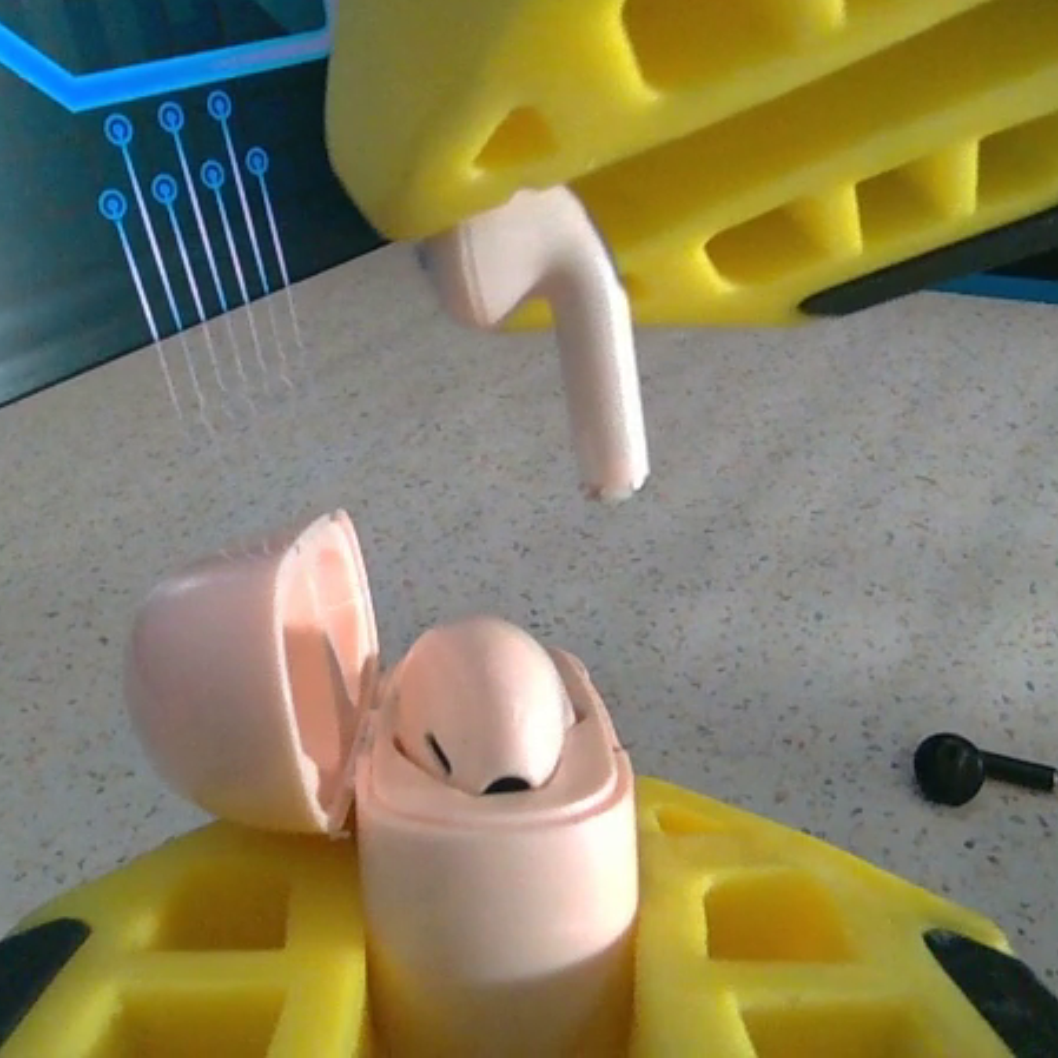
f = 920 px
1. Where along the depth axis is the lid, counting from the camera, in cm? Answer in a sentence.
The camera is 5.9 cm from the lid.
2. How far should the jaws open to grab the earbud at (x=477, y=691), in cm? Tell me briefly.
About 1.3 cm across.
